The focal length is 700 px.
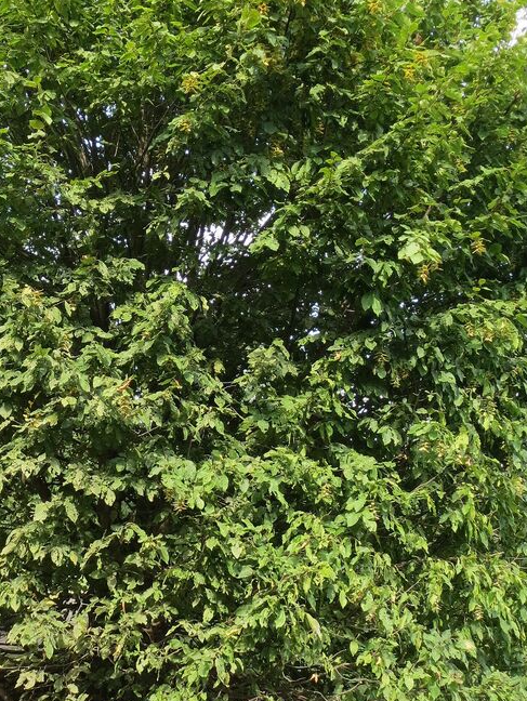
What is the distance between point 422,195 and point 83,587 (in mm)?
3126

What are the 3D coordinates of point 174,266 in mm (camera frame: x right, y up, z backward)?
(-618, 585, -4836)

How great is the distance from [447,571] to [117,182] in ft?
10.7

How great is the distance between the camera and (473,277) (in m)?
4.80

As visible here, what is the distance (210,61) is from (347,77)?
0.85 meters

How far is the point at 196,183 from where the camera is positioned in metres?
4.22

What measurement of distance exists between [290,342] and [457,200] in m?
1.43

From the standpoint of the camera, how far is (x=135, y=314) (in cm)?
436

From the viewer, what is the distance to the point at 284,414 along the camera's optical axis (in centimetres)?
420

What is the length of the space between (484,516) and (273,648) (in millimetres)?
1396

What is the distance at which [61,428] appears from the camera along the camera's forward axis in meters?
4.18

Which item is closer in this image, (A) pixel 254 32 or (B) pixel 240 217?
(A) pixel 254 32

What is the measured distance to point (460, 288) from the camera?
14.5 ft

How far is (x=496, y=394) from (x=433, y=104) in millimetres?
1797

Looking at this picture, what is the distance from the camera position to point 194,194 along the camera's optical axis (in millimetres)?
4120

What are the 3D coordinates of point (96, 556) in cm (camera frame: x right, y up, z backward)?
(-102, -125, -434)

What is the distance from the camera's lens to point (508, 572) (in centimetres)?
424

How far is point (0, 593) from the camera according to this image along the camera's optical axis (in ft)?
13.7

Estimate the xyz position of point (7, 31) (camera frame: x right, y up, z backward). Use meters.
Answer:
(-1.59, 1.98, -4.13)
